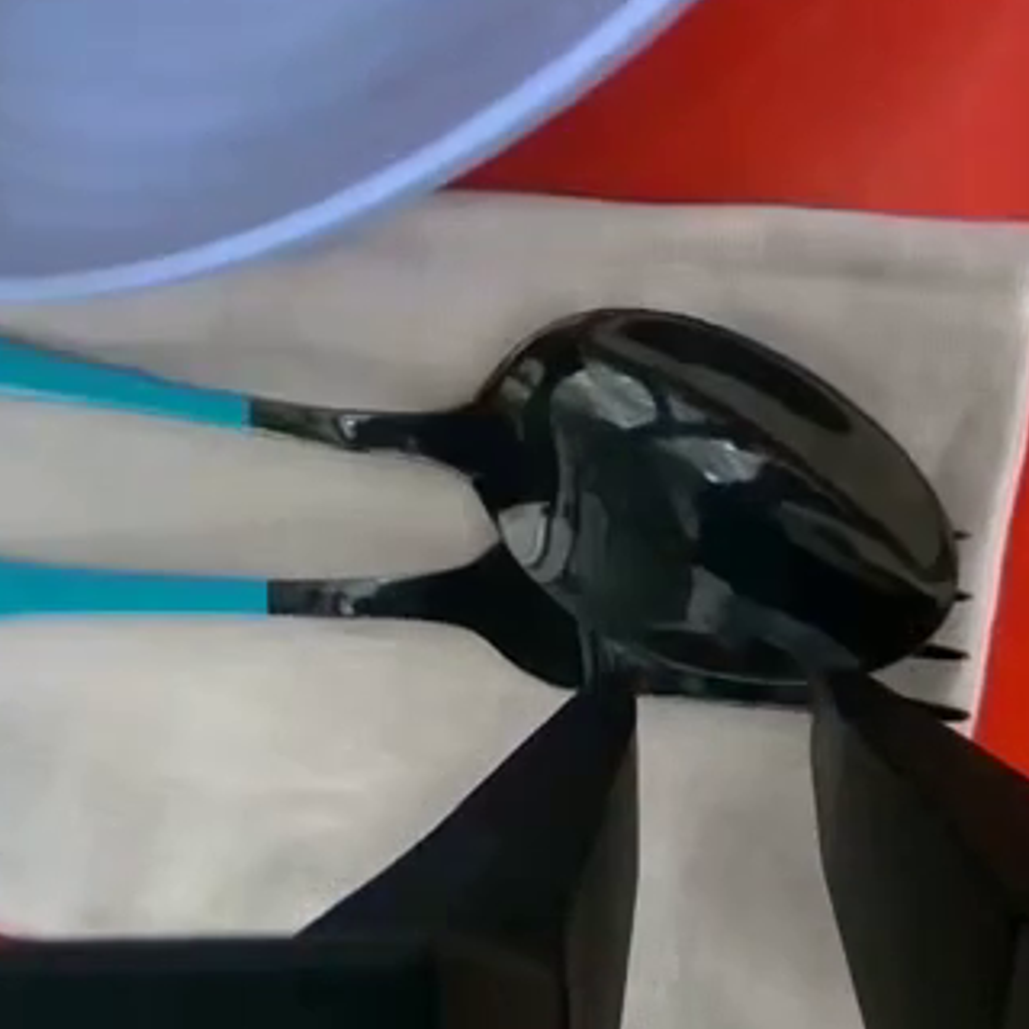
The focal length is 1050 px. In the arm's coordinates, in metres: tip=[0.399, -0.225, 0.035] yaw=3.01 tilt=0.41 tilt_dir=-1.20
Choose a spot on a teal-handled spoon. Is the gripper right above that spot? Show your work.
Teal-handled spoon: pixel (731, 483)
Going straight down, the gripper lands at: (733, 689)
Error right in the picture: about 0.001 m
Error up in the picture: about 0.024 m
Picture right, in the arm's axes = (cos(yaw), sin(yaw)) = (cos(3.01), sin(3.01)) = (-0.991, 0.131)
Picture up, in the arm's axes = (-sin(yaw), cos(yaw)) = (-0.131, -0.991)
Move = error right * picture right + error up * picture up = 0.001 * (-0.991, 0.131) + 0.024 * (-0.131, -0.991) = (-0.004, -0.024) m
Target = tip + move = (0.399, -0.225) + (-0.004, -0.024) = (0.395, -0.249) m
Length of the move = sqrt((-0.004)^2 + (-0.024)^2) = 0.024 m
Lined up (within 0.02 m)? 0.024 >= 0.02, so no
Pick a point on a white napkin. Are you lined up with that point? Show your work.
White napkin: pixel (217, 773)
Going straight down, the gripper lands at: (733, 689)
Error right in the picture: about -0.076 m
Error up in the picture: about -0.016 m
Picture right, in the arm's axes = (cos(yaw), sin(yaw)) = (cos(3.01), sin(3.01)) = (-0.991, 0.131)
Picture up, in the arm's axes = (-sin(yaw), cos(yaw)) = (-0.131, -0.991)
Move = error right * picture right + error up * picture up = -0.076 * (-0.991, 0.131) + (-0.016) * (-0.131, -0.991) = (0.077, 0.006) m
Target = tip + move = (0.399, -0.225) + (0.077, 0.006) = (0.476, -0.219) m
Length of the move = sqrt(0.077^2 + 0.006^2) = 0.077 m
Lined up (within 0.02 m)? 0.077 >= 0.02, so no
